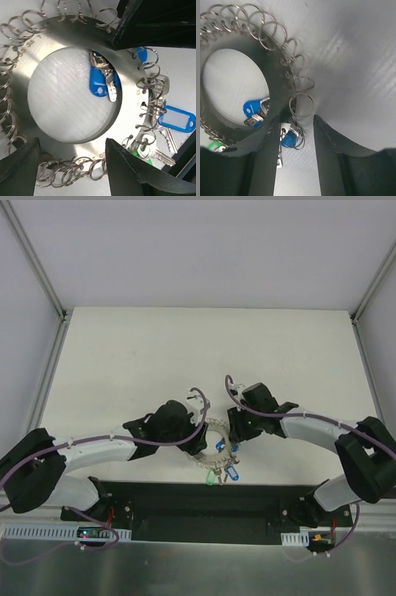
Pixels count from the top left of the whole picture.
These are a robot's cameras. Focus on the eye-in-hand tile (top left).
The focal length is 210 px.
I need the approach-axis distance from the fingertips to the blue-headed key @ (x=99, y=83). Give it in mm. Number only. 68
Say the depth of the blue tag @ (x=176, y=117). Give it in mm. Number only. 224
Which direction, left or right, aligns the end effector with the blue-headed key @ (x=99, y=83)? right
If you want to line up with the blue tag @ (x=176, y=117), is it a left or a right move? right
